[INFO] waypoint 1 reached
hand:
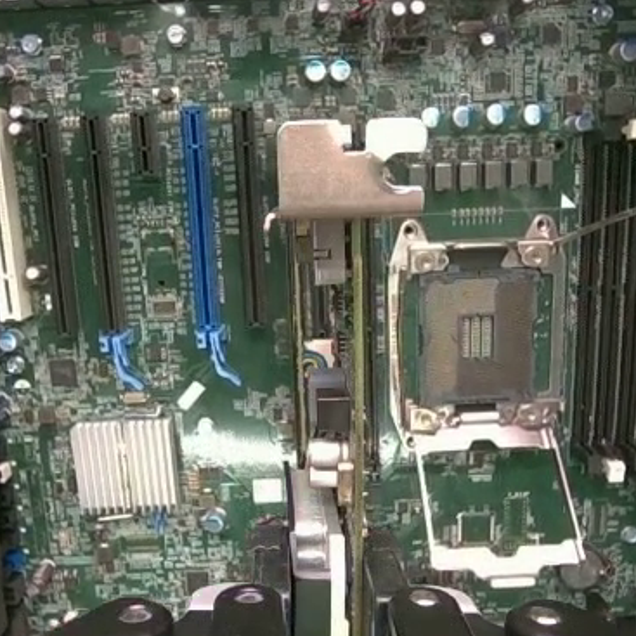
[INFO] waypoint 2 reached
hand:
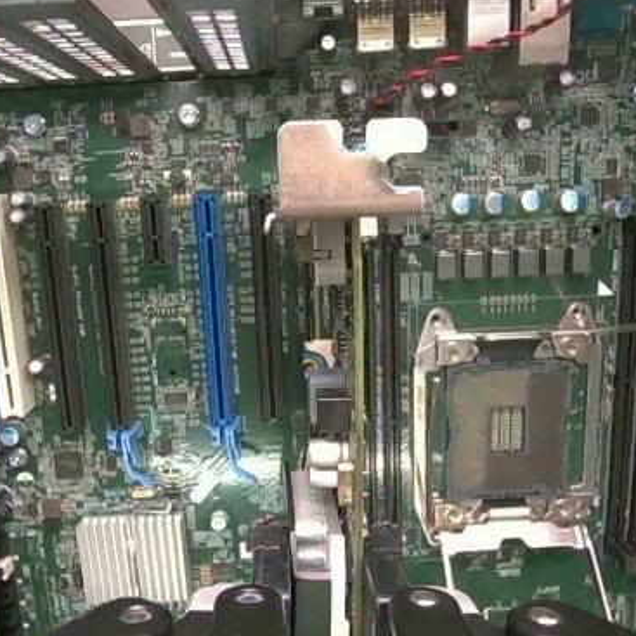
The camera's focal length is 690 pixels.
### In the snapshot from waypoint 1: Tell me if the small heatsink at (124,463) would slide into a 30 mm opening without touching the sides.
no

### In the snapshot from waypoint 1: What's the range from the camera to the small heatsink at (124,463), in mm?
305

